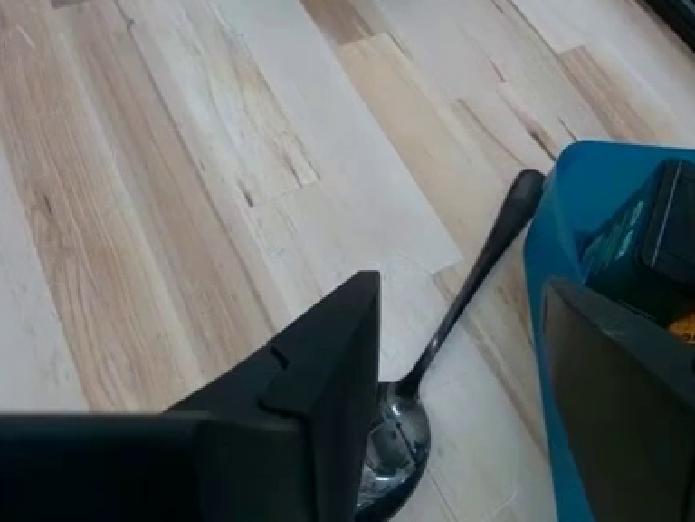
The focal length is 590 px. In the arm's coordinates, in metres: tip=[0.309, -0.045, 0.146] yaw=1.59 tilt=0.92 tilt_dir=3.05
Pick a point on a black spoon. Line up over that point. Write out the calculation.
Black spoon: pixel (399, 437)
Where the gripper would land: (381, 435)
Gap right in the image ≈ 0.007 m
Gap up in the image ≈ 0.000 m
Image right, in the arm's axes = (cos(yaw), sin(yaw)) = (cos(1.59), sin(1.59)) = (-0.019, 1.000)
Image up, in the arm's axes = (-sin(yaw), cos(yaw)) = (-1.000, -0.019)
Move = gap right · image right + gap up · image up = 0.007 · (-0.019, 1.000) + 0.000 · (-1.000, -0.019) = (0.000, 0.007) m
Goal = tip + move = (0.309, -0.045) + (0.000, 0.007) = (0.309, -0.038) m
Distance to move = √(0.000² + 0.007²) = 0.007 m
Lined up to begin with (within 0.02 m)? 0.007 < 0.02, so yes
